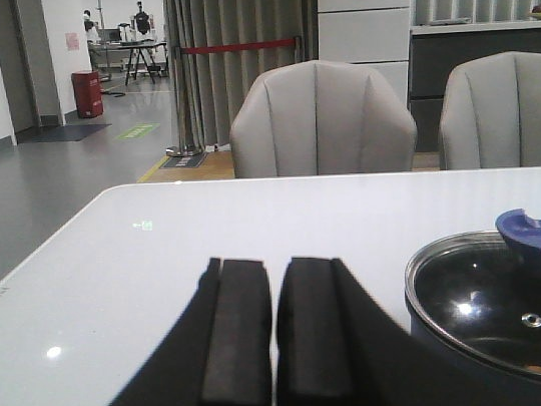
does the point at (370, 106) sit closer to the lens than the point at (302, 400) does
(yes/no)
No.
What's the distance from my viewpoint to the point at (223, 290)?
About 9.8 cm.
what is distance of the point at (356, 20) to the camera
About 287.5 cm.
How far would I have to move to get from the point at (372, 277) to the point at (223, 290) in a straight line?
About 46.4 cm.
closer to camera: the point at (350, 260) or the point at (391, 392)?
The point at (391, 392).
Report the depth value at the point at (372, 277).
About 54.1 cm.
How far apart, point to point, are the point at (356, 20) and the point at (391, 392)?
About 305.8 cm.
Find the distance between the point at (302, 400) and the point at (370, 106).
About 125.3 cm.
